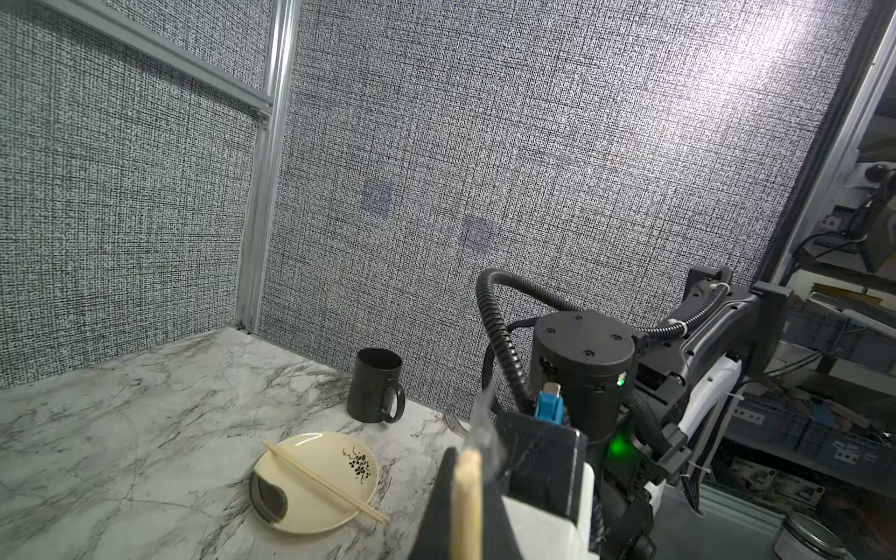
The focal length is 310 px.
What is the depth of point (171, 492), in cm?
32.3
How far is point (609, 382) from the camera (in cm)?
16.7
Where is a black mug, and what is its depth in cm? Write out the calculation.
Location: (374, 389)
Opposite edges: (351, 382), (403, 389)
Span in the image = √((403 − 351)² + (389 − 382)²) = 52 px
Actual span ≈ 8.5 cm
Depth = focal length × actual span / span in the image = 310 × 8.5 / 52 = 50.7 cm
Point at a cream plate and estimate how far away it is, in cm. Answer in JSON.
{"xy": [297, 506], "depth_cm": 34.1}
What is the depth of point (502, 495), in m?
0.07
